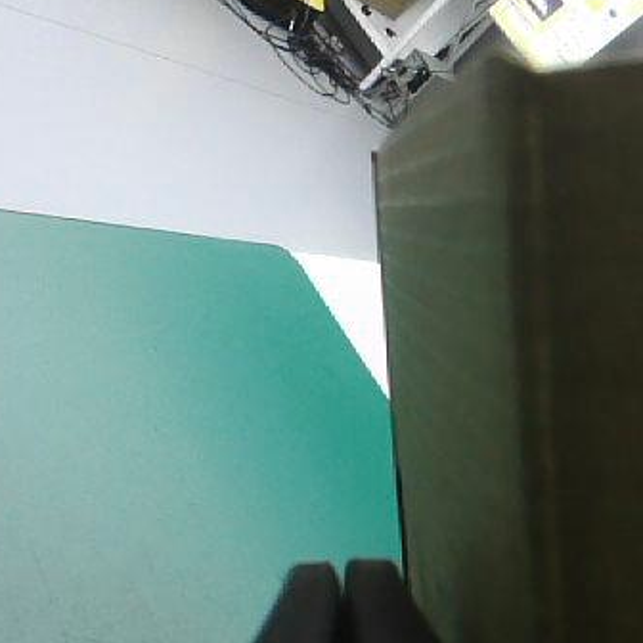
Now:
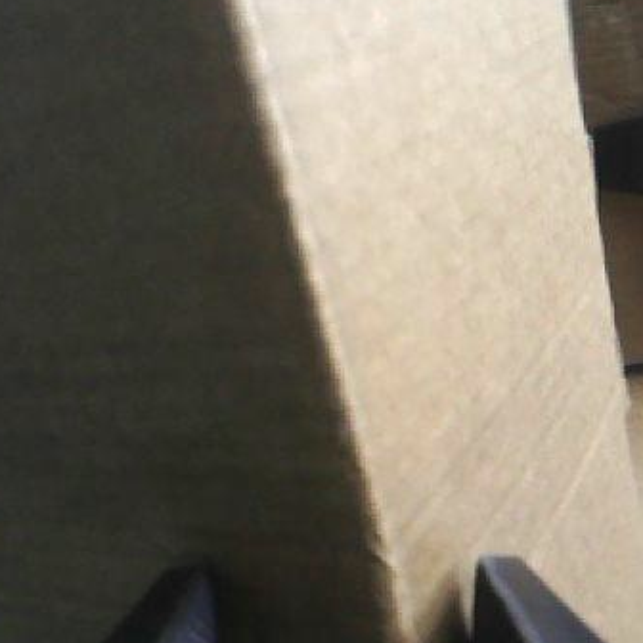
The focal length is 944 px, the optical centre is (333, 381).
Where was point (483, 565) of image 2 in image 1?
on the gripper
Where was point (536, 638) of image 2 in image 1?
on the gripper
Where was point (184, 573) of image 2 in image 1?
on the gripper
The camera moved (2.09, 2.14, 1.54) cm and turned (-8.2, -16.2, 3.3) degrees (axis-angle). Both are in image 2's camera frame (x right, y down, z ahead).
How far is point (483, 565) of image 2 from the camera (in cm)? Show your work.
Match in image 1: it moves with the camera, so can't triangulate
Depth by eye ~ 11.3 cm
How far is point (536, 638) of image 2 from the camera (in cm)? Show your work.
Match in image 1: it moves with the camera, so can't triangulate
Depth by eye ~ 9.3 cm
